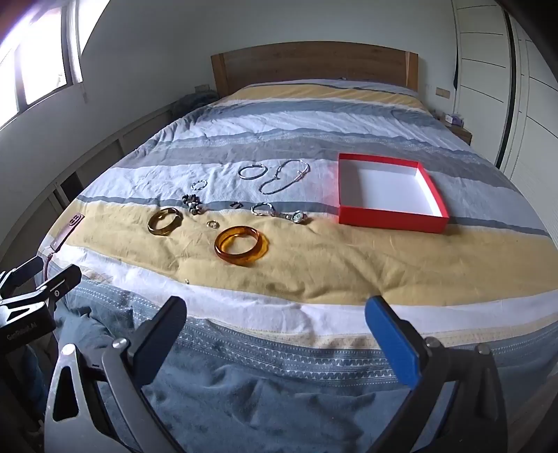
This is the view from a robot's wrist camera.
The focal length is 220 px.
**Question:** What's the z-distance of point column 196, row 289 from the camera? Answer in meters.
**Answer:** Around 0.285 m

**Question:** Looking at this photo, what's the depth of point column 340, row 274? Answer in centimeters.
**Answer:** Around 27.5 cm

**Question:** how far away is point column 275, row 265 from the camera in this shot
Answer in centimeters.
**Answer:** Around 29.9 cm

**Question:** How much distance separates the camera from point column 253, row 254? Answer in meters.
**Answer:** Around 0.311 m

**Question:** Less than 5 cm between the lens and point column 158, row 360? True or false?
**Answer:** False

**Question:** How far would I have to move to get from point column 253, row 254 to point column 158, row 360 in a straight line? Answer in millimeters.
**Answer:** Around 244 mm

